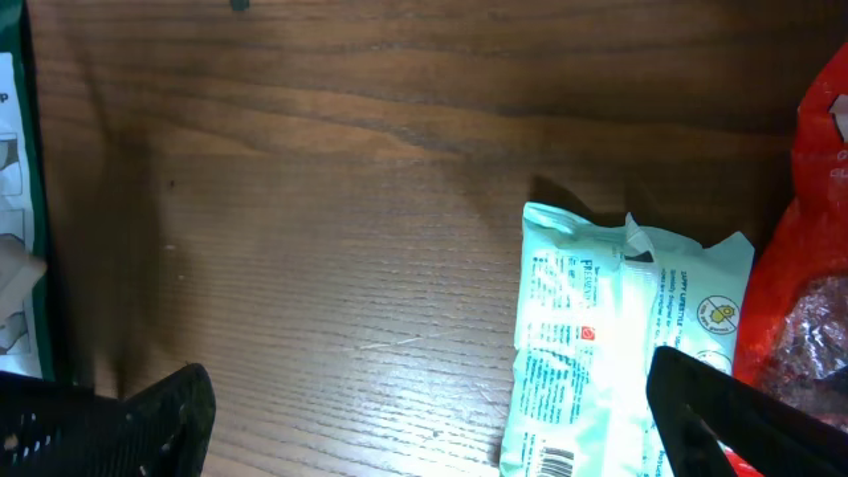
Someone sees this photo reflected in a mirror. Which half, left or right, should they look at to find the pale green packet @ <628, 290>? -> left
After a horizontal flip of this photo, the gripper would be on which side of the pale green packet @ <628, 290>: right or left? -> right
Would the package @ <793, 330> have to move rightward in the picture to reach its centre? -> no
